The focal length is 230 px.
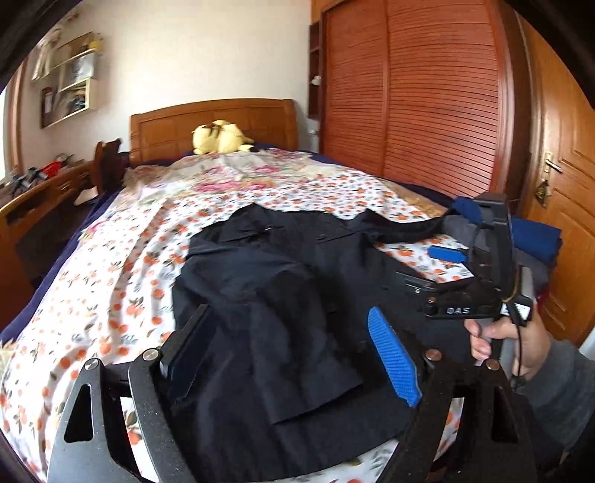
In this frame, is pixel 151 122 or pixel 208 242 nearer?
pixel 208 242

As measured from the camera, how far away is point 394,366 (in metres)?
0.08

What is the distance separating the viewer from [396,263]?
0.45 meters

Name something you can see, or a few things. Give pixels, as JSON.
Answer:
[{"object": "grey sleeve", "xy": [558, 394]}]

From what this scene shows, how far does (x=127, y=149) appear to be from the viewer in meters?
1.47

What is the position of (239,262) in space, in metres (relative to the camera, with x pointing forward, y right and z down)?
(0.452, -0.101, 0.021)

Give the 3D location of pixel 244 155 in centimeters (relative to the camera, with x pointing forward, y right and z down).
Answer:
(149.9, -32.3, -67.6)

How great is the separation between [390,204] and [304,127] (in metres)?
1.62

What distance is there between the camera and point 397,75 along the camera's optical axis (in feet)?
2.82

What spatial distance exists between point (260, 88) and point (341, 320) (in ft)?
6.83

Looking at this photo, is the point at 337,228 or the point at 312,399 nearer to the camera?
the point at 312,399

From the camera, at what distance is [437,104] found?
2.379 ft

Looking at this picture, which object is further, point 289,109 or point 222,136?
point 289,109

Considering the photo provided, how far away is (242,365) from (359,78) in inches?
63.63

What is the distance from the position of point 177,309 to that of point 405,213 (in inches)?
28.82

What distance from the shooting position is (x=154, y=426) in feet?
0.13

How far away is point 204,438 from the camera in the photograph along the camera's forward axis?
165mm

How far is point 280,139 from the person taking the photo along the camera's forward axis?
74.17 inches
